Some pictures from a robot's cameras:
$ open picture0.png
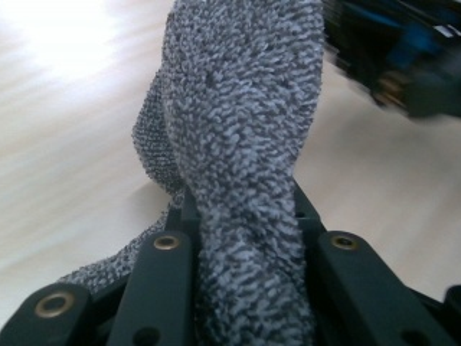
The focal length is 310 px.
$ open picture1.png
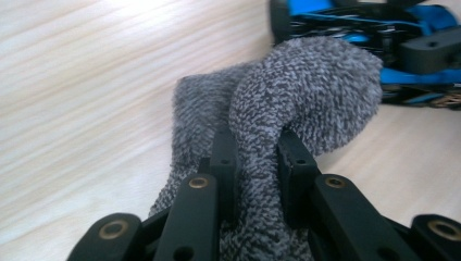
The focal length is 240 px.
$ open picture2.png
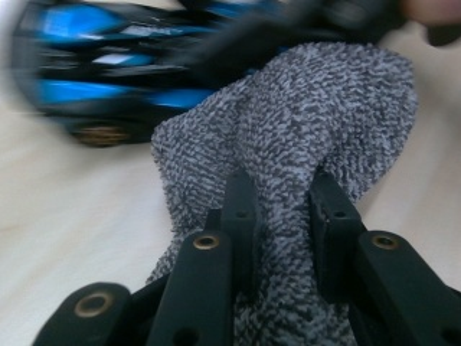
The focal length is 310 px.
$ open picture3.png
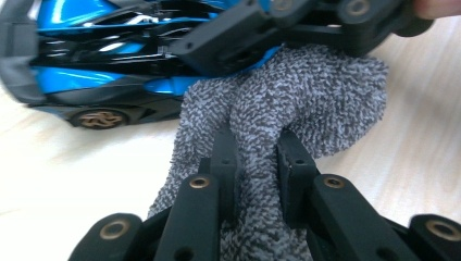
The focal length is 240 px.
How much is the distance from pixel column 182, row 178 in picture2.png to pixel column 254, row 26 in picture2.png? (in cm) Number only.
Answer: 5.8
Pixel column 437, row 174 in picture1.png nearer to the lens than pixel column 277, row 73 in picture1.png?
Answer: No
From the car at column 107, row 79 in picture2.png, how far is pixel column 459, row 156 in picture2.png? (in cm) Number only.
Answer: 19.2
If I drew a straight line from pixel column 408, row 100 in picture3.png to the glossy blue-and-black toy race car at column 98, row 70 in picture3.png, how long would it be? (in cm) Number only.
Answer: 19.3
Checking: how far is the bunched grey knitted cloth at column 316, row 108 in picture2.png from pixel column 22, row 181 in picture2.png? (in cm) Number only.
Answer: 13.1
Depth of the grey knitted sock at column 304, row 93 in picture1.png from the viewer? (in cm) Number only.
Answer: 8.0
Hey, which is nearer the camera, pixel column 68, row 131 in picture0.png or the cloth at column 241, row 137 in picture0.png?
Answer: cloth at column 241, row 137 in picture0.png
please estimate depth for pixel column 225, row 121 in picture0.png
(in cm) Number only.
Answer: 7.8
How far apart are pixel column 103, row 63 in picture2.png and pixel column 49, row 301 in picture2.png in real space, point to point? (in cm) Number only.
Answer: 10.0
